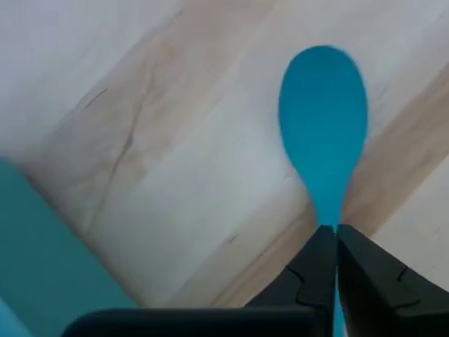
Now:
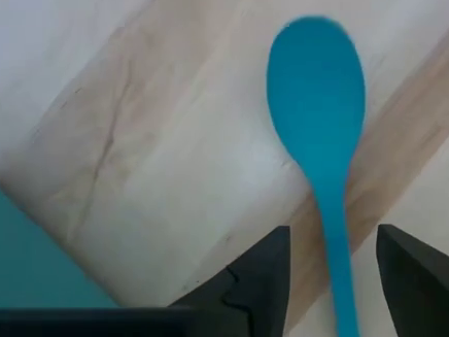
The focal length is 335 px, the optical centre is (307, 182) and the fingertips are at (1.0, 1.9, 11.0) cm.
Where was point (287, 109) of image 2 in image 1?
[297, 128]
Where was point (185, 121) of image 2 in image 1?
[201, 128]
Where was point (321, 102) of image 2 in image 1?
[328, 124]
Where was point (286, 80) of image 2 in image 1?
[299, 102]
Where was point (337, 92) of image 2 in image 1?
[343, 116]
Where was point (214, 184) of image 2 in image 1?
[223, 190]
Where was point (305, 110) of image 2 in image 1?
[313, 130]
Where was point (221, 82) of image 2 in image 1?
[237, 96]
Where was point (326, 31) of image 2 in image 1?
[335, 60]
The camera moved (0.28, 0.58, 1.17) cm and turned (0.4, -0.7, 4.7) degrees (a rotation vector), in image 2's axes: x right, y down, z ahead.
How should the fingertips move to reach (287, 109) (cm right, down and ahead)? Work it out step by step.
In image 1: (297, 128)
Lens distortion: small
Without the rotation = (297, 128) rotated by (-0.4, 0.7, -4.7) degrees = (297, 131)
Shift in y = 131 − 109 = 22 px
Pixels from centre = 131 − 182 = -51 px
Depth = (focal length × move down − pixels from centre × move ahead) ÷ shift = (335 × 0.58 − (-51) × 1.17) ÷ 22 = (194.3 − (-59.67)) ÷ 22 = 253.97 ÷ 22 = 11.5 cm
Right of the camera = (x − centre x) × depth ÷ focal length = (287 − 307) × 11.5 ÷ 335 = -0.7 cm
Down from the camera = (y − centre y) × depth ÷ focal length = (109 − 182) × 11.5 ÷ 335 = -2.5 cm
From the fingertips = (right, down, depth) − fingertips = (-0.7, -2.5, 11.5) − (1.0, 1.9, 11.0) = (-1.7, -4.4, 0.5) cm
Would the fingertips close on that exact spot? no
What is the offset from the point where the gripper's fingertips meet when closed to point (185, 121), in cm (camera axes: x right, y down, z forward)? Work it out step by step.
In image 1: (201, 128)
Lens distortion: small
Without the rotation = (201, 128) rotated by (-0.4, 0.7, -4.7) degrees = (202, 139)
Shift in y = 139 − 121 = 18 px
Pixels from centre = 139 − 182 = -43 px
Depth = (focal length × move down − pixels from centre × move ahead) ÷ shift = (335 × 0.58 − (-43) × 1.17) ÷ 18 = (194.3 − (-50.31)) ÷ 18 = 244.61 ÷ 18 = 13.6 cm
Right of the camera = (x − centre x) × depth ÷ focal length = (185 − 307) × 13.6 ÷ 335 = -5.0 cm
Down from the camera = (y − centre y) × depth ÷ focal length = (121 − 182) × 13.6 ÷ 335 = -2.5 cm
From the fingertips = (right, down, depth) − fingertips = (-5.0, -2.5, 13.6) − (1.0, 1.9, 11.0) = (-6.0, -4.4, 2.6) cm
Would the fingertips close on that exact spot? no
